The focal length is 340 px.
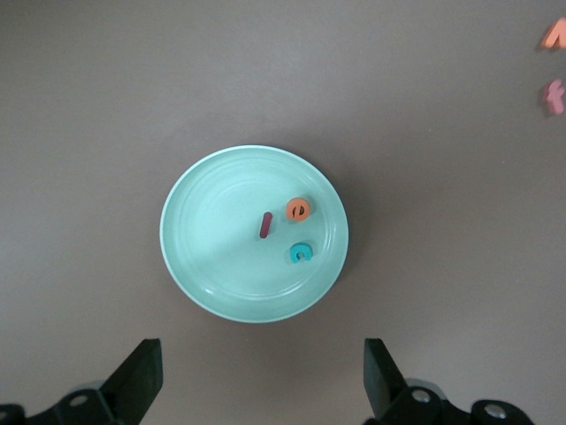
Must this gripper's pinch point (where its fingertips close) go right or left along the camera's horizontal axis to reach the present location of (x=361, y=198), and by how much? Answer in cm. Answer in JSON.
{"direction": "right", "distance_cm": 9.4}

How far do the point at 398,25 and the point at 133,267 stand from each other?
0.38m

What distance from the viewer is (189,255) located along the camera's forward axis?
380mm

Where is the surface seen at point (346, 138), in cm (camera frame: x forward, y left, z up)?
(36.1, -6.4, 8.2)

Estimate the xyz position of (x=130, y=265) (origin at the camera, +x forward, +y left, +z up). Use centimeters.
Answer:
(39.2, 17.8, -5.6)

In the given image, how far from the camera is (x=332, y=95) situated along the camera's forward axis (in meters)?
0.35

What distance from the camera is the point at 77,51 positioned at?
33.2cm

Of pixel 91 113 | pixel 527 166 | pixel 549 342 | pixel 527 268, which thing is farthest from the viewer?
pixel 549 342

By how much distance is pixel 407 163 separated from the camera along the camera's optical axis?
14.54 inches

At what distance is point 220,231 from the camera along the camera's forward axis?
38.0 cm

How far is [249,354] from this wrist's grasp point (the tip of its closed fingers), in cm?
28.7

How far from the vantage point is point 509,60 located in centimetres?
34.4

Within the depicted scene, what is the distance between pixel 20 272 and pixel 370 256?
1.323ft

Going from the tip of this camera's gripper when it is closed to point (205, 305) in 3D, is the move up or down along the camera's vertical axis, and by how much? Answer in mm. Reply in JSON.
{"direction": "down", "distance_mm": 36}

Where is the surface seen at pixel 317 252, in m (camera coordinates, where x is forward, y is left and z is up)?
(0.386, -0.036, -0.041)

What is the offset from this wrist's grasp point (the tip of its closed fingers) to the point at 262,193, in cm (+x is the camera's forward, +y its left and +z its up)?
(20.5, 1.5, 8.7)

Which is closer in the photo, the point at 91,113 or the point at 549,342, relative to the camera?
the point at 91,113

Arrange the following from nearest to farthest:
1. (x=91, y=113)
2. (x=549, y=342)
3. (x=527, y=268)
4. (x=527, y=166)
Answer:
1. (x=91, y=113)
2. (x=527, y=166)
3. (x=527, y=268)
4. (x=549, y=342)

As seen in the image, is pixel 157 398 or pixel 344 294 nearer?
pixel 344 294

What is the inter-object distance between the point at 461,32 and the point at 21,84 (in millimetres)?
439

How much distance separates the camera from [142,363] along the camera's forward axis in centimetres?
12.9

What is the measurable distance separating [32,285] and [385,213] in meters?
0.41

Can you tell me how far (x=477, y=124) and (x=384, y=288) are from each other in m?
0.21

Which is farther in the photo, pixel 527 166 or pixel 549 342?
pixel 549 342

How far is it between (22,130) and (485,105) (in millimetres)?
480

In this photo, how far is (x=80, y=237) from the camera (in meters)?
0.38

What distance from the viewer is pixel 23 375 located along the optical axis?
0.43 metres
